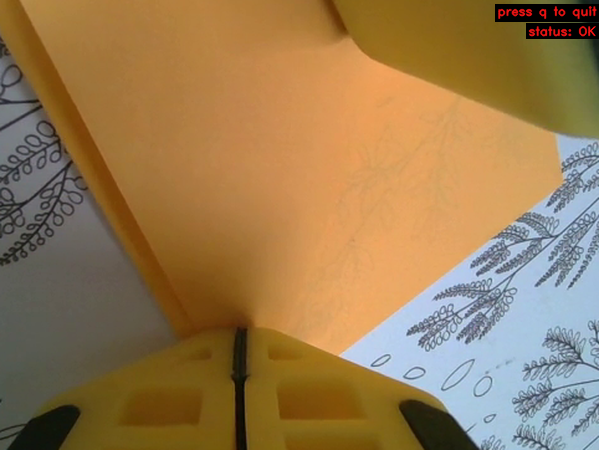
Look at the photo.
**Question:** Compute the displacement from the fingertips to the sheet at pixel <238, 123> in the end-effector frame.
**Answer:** left by 0 millimeters, up by 43 millimeters, forward by 8 millimeters

